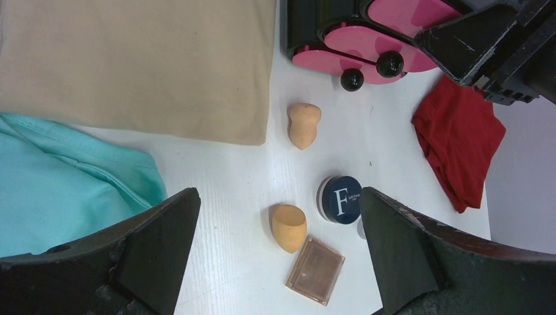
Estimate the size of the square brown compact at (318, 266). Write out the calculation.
Physical size ~ 6.7 cm
Opposite edges: (305, 296), (327, 246)
Size in pixels = sqrt((327 - 305)**2 + (296 - 246)**2) = 55 px
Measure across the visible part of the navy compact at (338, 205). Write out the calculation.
Physical size ~ 6.0 cm
Opposite edges: (337, 222), (340, 176)
Size in pixels = sqrt((340 - 337)**2 + (222 - 176)**2) = 46 px
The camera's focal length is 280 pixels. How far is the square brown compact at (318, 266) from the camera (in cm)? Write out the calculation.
Depth = focal length * physical size / size in pixels = 280 * 6.7 / 55 = 34.1 cm
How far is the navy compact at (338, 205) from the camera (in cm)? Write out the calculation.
Depth = focal length * physical size / size in pixels = 280 * 6.0 / 46 = 36.5 cm
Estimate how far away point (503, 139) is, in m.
0.671
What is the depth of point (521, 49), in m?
0.196
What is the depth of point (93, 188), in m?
0.229
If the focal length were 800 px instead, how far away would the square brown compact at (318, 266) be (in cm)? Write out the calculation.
Depth = focal length * physical size / size in pixels = 800 * 6.7 / 55 = 97.5 cm
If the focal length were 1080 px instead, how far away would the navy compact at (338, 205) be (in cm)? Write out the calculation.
Depth = focal length * physical size / size in pixels = 1080 * 6.0 / 46 = 140.9 cm
